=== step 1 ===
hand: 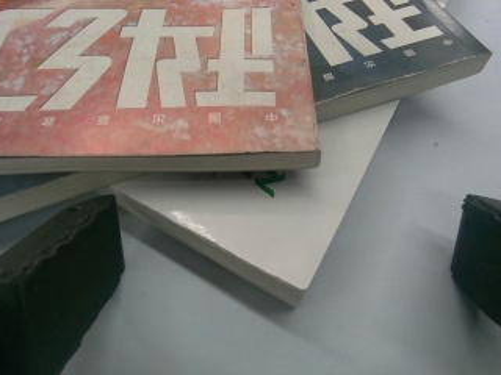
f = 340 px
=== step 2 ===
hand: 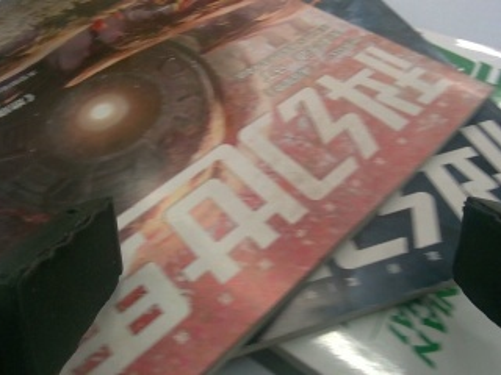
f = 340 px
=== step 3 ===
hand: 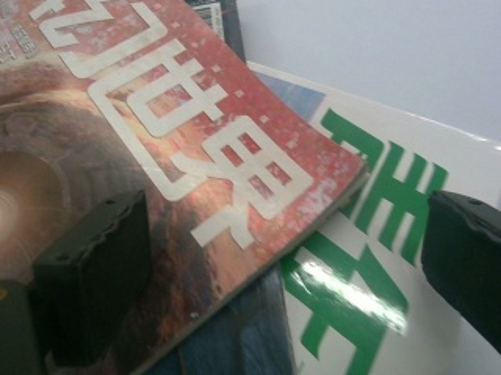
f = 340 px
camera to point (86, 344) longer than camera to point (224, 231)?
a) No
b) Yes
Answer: a) No
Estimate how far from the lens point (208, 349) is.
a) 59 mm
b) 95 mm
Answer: b) 95 mm
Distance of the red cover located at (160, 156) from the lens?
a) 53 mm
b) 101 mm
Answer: b) 101 mm
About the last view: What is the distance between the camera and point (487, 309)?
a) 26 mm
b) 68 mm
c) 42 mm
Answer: b) 68 mm
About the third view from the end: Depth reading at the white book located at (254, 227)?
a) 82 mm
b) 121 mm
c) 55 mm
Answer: a) 82 mm
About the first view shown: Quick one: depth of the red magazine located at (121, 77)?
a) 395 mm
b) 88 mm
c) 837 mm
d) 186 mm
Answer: b) 88 mm
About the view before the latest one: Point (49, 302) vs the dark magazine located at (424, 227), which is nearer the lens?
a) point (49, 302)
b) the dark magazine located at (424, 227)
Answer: a) point (49, 302)
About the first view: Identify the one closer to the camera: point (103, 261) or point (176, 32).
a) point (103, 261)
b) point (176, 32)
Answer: a) point (103, 261)
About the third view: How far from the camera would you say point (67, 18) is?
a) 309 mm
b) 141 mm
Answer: b) 141 mm
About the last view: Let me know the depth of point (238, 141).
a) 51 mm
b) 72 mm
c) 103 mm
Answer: c) 103 mm
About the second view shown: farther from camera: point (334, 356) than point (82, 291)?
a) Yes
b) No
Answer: a) Yes
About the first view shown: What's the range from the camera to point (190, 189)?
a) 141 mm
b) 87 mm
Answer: b) 87 mm
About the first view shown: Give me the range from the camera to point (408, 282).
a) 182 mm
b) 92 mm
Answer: b) 92 mm
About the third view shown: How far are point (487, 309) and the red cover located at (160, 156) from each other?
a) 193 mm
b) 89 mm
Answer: b) 89 mm
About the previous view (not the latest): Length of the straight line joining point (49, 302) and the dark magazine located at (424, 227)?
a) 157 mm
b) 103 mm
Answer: b) 103 mm
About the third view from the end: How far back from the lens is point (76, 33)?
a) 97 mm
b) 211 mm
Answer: a) 97 mm
